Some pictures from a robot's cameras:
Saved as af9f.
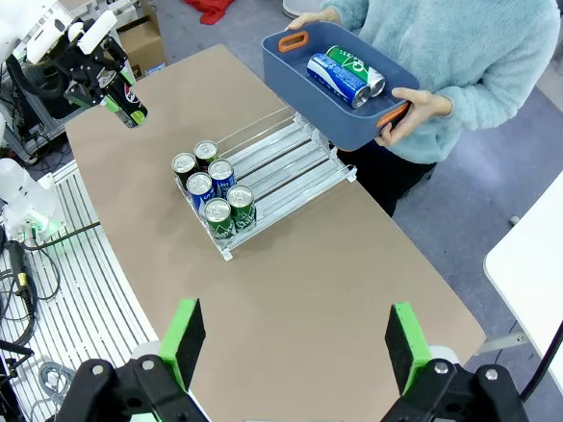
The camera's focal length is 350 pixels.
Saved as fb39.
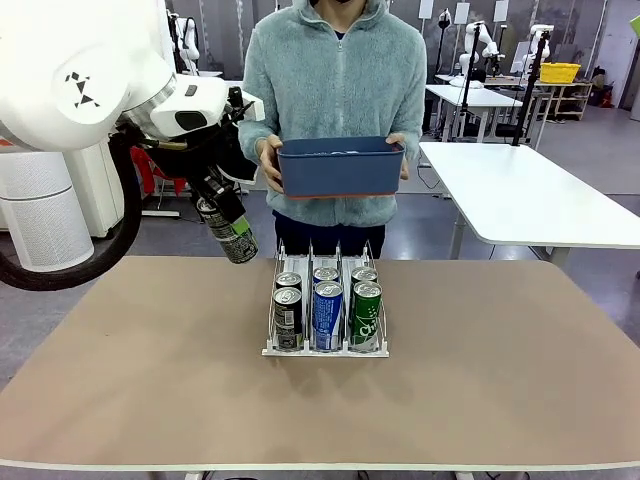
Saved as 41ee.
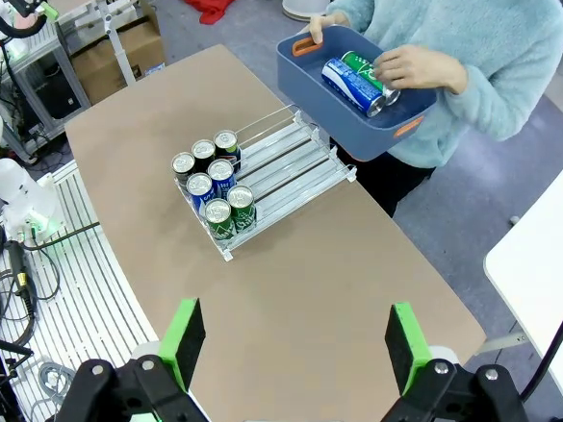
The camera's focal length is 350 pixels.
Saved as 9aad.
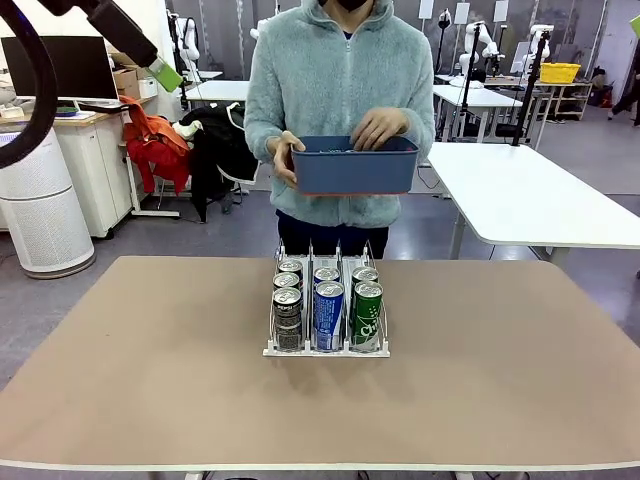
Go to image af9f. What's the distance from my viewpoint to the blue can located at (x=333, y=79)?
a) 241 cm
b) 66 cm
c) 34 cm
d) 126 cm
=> b) 66 cm
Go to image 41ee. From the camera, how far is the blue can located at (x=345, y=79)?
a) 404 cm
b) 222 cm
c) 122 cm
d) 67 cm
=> d) 67 cm
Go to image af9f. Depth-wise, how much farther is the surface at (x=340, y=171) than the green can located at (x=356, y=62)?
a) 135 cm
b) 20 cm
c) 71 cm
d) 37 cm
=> b) 20 cm
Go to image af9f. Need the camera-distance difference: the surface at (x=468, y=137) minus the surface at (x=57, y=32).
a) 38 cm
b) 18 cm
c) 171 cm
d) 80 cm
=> c) 171 cm
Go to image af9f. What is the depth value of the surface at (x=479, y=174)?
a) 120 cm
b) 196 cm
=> b) 196 cm
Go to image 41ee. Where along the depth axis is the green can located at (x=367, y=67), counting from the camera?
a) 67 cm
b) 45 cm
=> a) 67 cm
